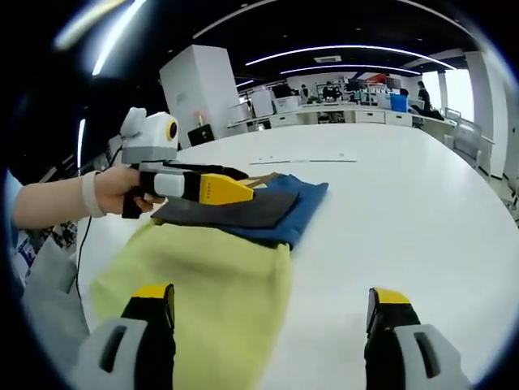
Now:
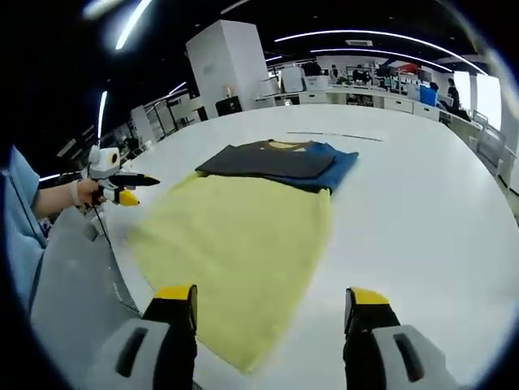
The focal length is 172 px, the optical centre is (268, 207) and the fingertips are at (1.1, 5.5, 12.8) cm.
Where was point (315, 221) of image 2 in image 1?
[271, 286]
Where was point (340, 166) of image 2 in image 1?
[305, 206]
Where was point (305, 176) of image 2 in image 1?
[261, 226]
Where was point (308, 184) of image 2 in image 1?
[264, 237]
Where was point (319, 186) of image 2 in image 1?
[277, 240]
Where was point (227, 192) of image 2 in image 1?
[181, 246]
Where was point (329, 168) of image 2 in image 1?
[291, 210]
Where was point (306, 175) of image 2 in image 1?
[263, 224]
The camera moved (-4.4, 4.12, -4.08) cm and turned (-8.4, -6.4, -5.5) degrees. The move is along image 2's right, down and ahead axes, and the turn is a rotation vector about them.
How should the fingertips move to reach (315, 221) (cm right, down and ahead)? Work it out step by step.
In image 1: (271, 286)
Lens distortion: too large to triangulate
Depth by eye ≈ 20.4 cm
Right of the camera = (x − centre x) × depth / focal length = (315 − 268) × 20.4 / 172 = 5.6 cm
Down from the camera = (y − centre y) × depth / focal length = (221 − 207) × 20.4 / 172 = 1.7 cm
From the fingertips = (right, down, depth) − fingertips = (5.6, 1.7, 20.4) − (1.1, 5.5, 12.8) = (4.5, -3.8, 7.6) cm
Between the fingers? no
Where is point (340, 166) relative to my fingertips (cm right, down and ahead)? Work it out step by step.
In image 1: (305, 206)
Lens distortion: too large to triangulate
Depth by eye ≈ 27.6 cm
Right of the camera ≈ 12.5 cm
Down from the camera ≈ -7.2 cm
From the fingertips = (right, down, depth) − fingertips = (12.5, -7.2, 27.6) − (1.1, 5.5, 12.8) = (11.4, -12.7, 14.8) cm
Between the fingers? no
